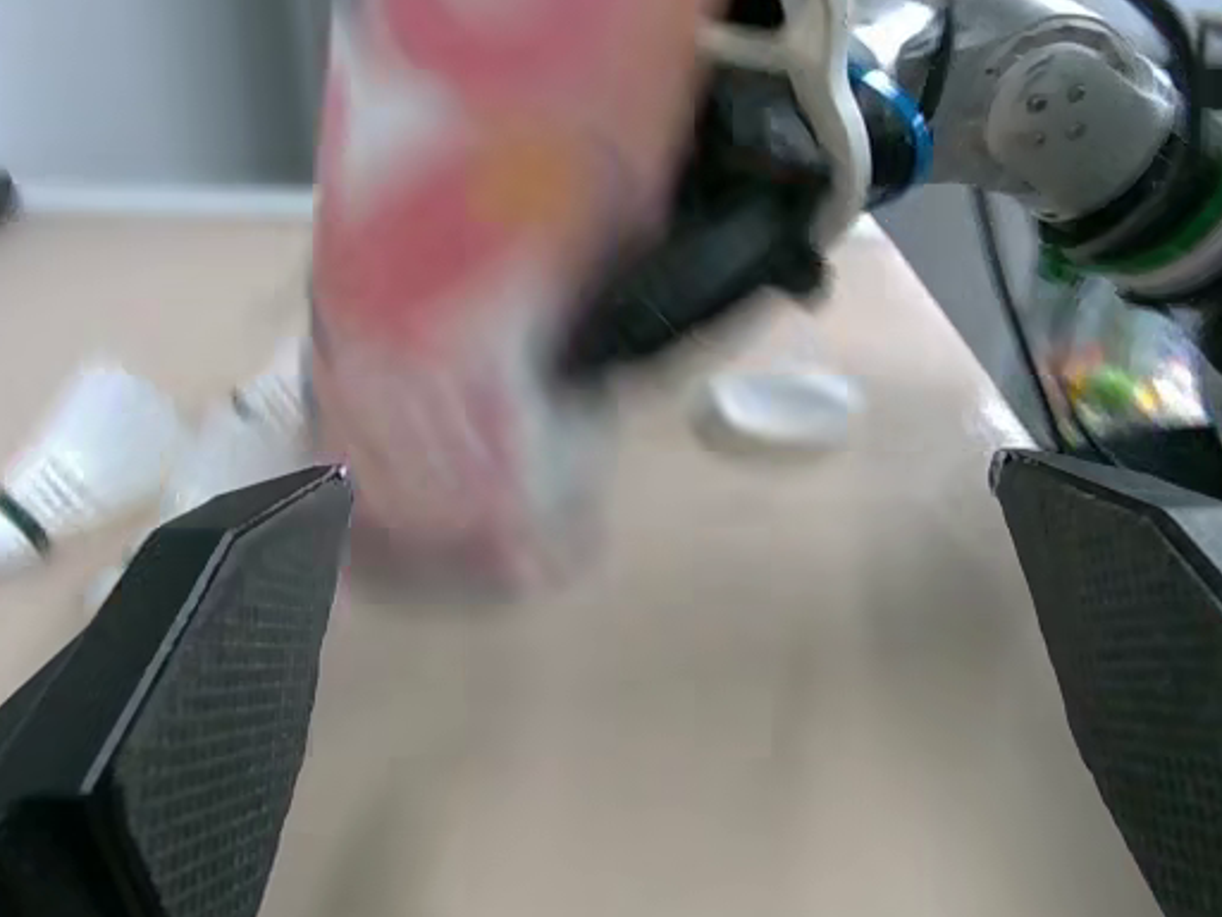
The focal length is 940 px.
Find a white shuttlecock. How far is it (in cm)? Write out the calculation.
Pixel: (101, 454)
Opposite edges: (27, 447), (111, 521)
Apparent size = sqrt((111 - 27)^2 + (521 - 447)^2) = 112 px
Physical size: about 4.0 cm
Distance = focal length * physical size / apparent size = 940 * 4.0 / 112 = 33.6 cm
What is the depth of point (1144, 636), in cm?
7.5
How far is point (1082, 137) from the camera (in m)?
0.296
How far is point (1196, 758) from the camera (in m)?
0.068
